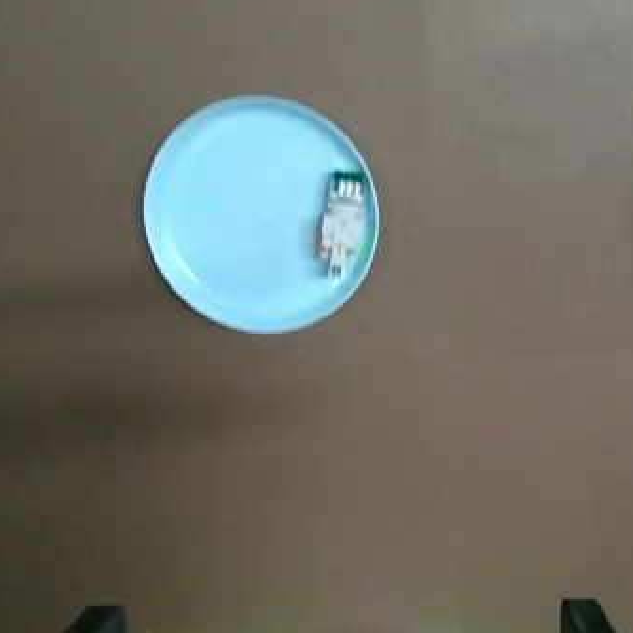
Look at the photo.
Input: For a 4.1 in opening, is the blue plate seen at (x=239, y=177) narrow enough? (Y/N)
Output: N
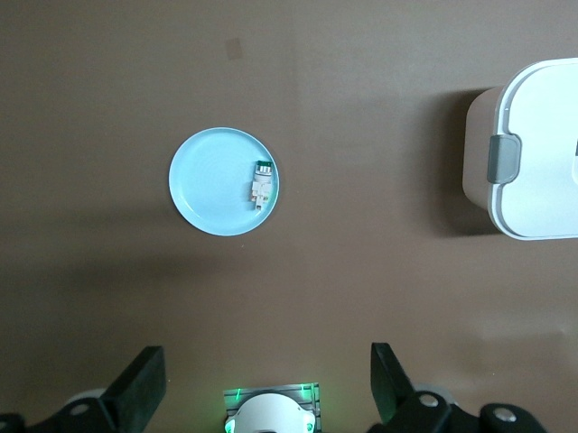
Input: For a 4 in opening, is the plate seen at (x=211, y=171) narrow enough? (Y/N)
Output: N
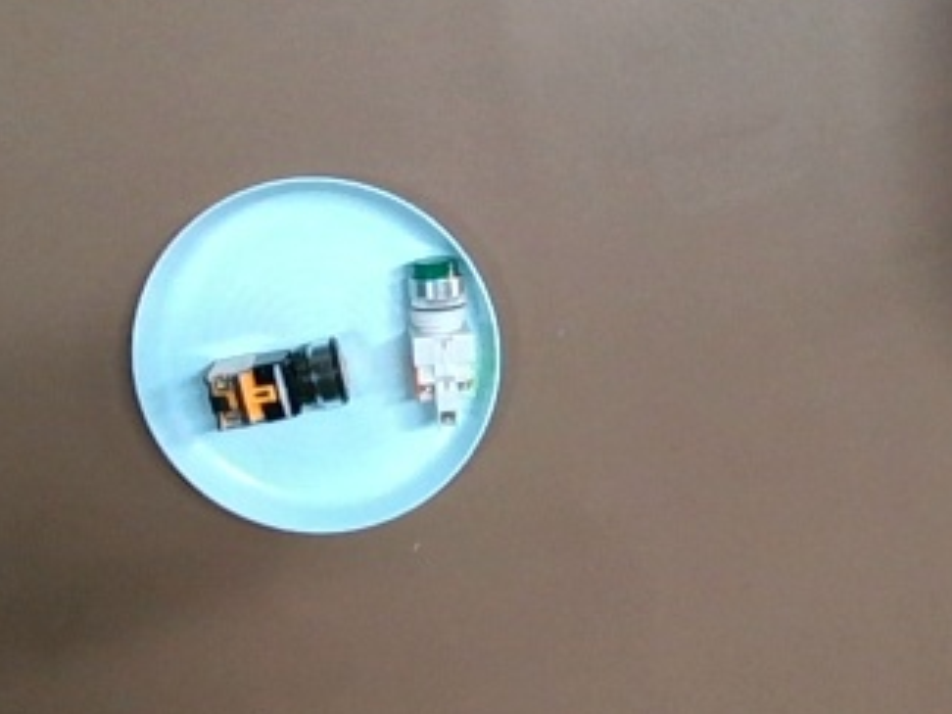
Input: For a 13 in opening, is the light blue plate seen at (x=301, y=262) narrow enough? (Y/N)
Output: Y
